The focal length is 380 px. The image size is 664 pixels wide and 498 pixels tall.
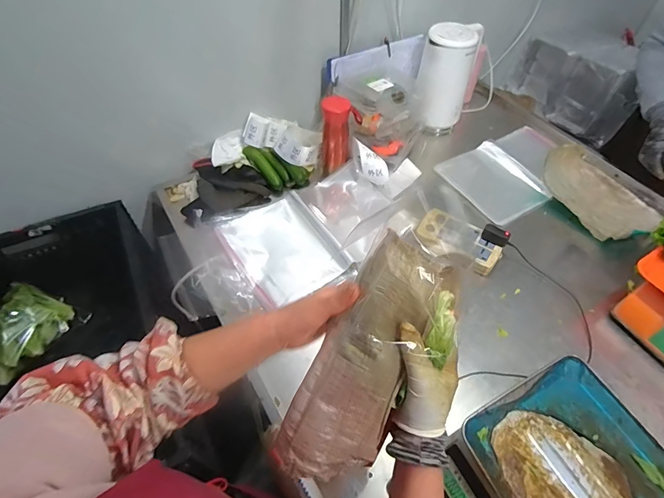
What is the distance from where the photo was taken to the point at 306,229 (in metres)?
0.865

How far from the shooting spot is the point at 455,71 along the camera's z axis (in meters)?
0.964

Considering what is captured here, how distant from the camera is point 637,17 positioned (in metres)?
1.544

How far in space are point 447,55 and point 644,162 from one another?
21.45 inches

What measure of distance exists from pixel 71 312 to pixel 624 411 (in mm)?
1069

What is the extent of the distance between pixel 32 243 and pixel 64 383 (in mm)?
624

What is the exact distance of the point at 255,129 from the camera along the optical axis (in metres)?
0.907

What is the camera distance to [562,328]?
70.8 cm

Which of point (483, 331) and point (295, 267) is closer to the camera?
point (483, 331)

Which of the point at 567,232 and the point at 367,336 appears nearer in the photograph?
the point at 367,336

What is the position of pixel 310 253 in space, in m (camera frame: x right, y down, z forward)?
(-0.045, 0.010, 0.853)

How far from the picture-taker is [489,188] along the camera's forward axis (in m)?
0.974

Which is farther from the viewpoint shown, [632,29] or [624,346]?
[632,29]

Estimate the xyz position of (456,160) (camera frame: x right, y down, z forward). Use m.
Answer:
(0.342, -0.241, 1.001)

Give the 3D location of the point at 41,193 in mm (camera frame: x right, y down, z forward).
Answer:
(-712, -137, 978)

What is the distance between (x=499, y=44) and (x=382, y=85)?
0.627 m

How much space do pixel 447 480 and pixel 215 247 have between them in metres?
0.587

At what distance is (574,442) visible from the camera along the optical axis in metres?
0.495

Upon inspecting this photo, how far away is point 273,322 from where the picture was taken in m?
0.410

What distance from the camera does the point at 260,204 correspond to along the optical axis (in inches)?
35.48

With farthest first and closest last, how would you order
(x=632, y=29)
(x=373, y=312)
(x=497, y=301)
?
1. (x=632, y=29)
2. (x=497, y=301)
3. (x=373, y=312)

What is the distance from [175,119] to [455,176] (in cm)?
81.6

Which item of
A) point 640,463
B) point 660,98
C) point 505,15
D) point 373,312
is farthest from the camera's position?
point 505,15
